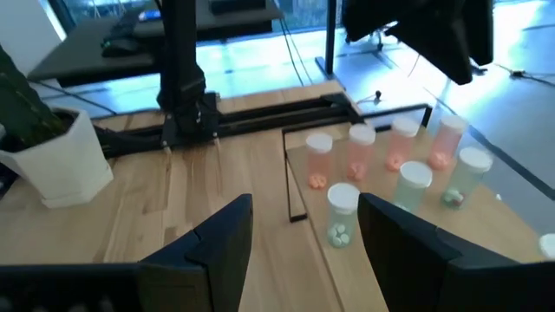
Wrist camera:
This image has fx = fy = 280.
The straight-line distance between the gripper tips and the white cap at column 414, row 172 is 17 cm.
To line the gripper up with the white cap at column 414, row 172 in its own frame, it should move 10 cm to the right and 4 cm down.
